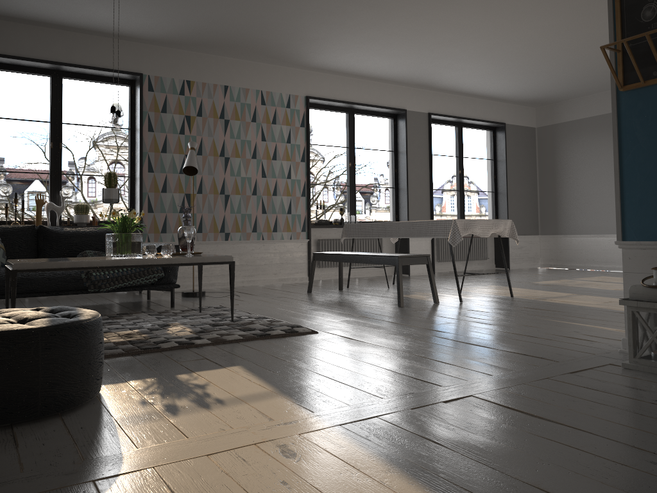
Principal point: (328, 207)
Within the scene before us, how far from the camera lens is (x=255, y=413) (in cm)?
209

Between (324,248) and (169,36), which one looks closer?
(169,36)

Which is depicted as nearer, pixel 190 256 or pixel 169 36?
pixel 190 256

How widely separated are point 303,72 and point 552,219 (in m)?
5.46

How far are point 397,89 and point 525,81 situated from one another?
1986mm

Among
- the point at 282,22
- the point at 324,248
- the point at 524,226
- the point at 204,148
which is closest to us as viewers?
the point at 282,22

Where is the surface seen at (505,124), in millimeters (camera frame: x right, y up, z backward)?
(3208, 1497, -10266)

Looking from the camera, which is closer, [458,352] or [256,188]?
[458,352]

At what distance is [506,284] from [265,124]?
3783 mm

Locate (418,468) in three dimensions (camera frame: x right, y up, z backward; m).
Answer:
(0.25, -0.72, -1.57)

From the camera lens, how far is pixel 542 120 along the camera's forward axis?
10594 mm

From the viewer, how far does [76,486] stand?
1485 mm

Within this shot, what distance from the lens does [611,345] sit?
3.25 m

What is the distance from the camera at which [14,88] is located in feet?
110

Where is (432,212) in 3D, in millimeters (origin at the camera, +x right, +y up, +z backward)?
(1675, -83, -9176)

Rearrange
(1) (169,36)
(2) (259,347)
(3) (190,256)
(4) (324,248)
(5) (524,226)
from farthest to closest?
1. (5) (524,226)
2. (4) (324,248)
3. (1) (169,36)
4. (3) (190,256)
5. (2) (259,347)

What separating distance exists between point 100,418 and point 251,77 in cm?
611

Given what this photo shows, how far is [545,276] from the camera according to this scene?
8.28m

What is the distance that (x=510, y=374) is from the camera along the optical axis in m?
2.60

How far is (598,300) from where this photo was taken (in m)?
5.40

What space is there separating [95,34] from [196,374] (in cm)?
520

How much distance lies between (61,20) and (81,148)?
104ft

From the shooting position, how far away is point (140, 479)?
5.01ft
